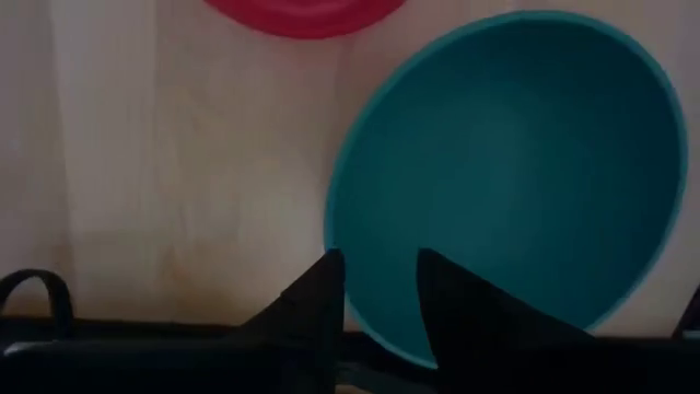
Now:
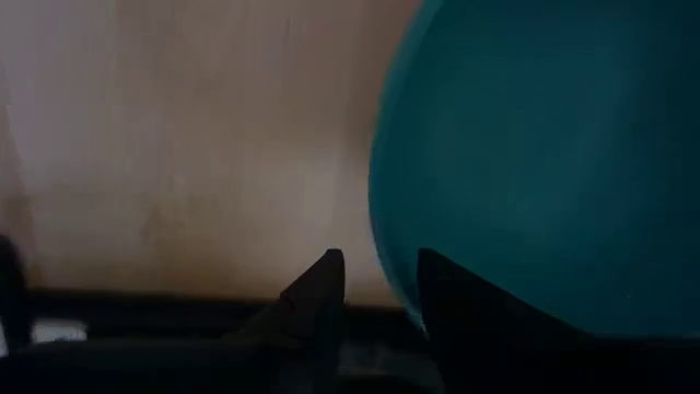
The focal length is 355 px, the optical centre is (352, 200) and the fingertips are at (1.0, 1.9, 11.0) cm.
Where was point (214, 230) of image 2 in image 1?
[214, 266]
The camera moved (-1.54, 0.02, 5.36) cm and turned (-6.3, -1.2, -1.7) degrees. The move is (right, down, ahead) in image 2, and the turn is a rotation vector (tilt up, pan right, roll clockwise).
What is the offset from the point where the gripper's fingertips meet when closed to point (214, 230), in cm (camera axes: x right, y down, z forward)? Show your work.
In image 1: (214, 266)
Lens distortion: small
Without the rotation = (214, 266) rotated by (6.3, 1.2, 1.7) degrees = (223, 222)
Shift in x = 223 − 214 = 9 px, too small to triangulate
Estimated depth ≈ 17.4 cm
Right of the camera = (x − centre x) × depth / focal length = (214 − 352) × 17.4 / 355 = -6.8 cm
Down from the camera = (y − centre y) × depth / focal length = (230 − 200) × 17.4 / 355 = 1.5 cm
Offset = (right, down, depth) − fingertips = (-6.8, 1.5, 17.4) − (1.0, 1.9, 11.0) = (-7.8, -0.4, 6.4) cm
Between the fingers? no
